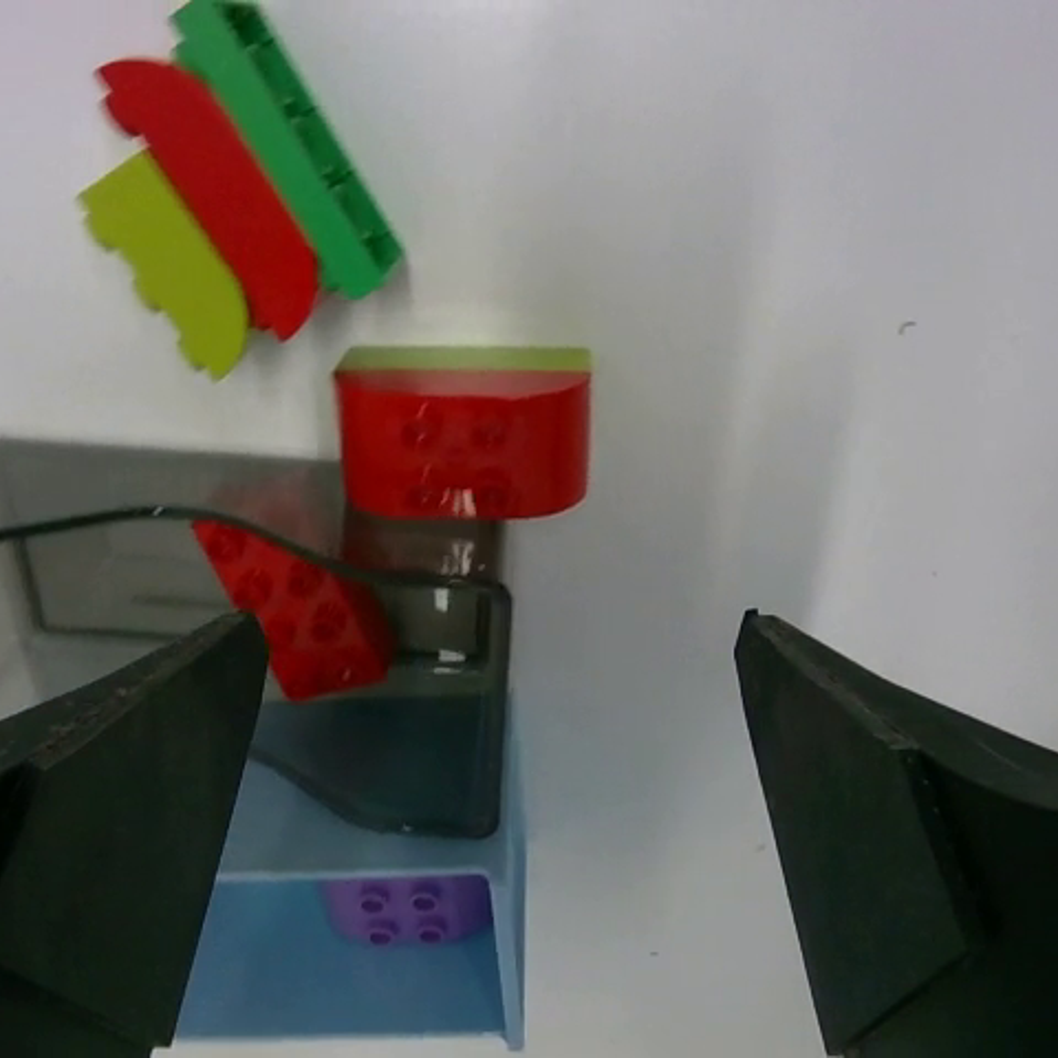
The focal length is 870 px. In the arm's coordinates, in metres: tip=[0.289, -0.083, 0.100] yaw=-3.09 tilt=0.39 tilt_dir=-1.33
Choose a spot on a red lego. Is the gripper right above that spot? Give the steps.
Red lego: pixel (159, 104)
Spot straight below the gripper: (528, 483)
Offset right in the picture ~ -0.074 m
Offset up in the picture ~ 0.082 m
Picture right, in the arm's axes = (cos(yaw), sin(yaw)) = (cos(-3.09), sin(-3.09)) = (-0.999, -0.052)
Picture up, in the arm's axes = (-sin(yaw), cos(yaw)) = (0.052, -0.999)
Move = offset right * picture right + offset up * picture up = -0.074 * (-0.999, -0.052) + 0.082 * (0.052, -0.999) = (0.078, -0.078) m
Goal = tip + move = (0.289, -0.083) + (0.078, -0.078) = (0.367, -0.161) m
Length of the move = sqrt(0.078**2 + (-0.078)**2) = 0.110 m
Lined up (within 0.02 m)? 0.110 >= 0.02, so no
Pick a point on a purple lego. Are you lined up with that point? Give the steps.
Purple lego: pixel (380, 913)
Spot straight below the gripper: (528, 483)
Offset right in the picture ~ -0.047 m
Offset up in the picture ~ -0.144 m
Picture right, in the arm's axes = (cos(yaw), sin(yaw)) = (cos(-3.09), sin(-3.09)) = (-0.999, -0.052)
Picture up, in the arm's axes = (-sin(yaw), cos(yaw)) = (0.052, -0.999)
Move = offset right * picture right + offset up * picture up = -0.047 * (-0.999, -0.052) + (-0.144) * (0.052, -0.999) = (0.039, 0.146) m
Goal = tip + move = (0.289, -0.083) + (0.039, 0.146) = (0.328, 0.063) m
Length of the move = sqrt(0.039**2 + 0.146**2) = 0.151 m
Lined up (within 0.02 m)? 0.151 >= 0.02, so no
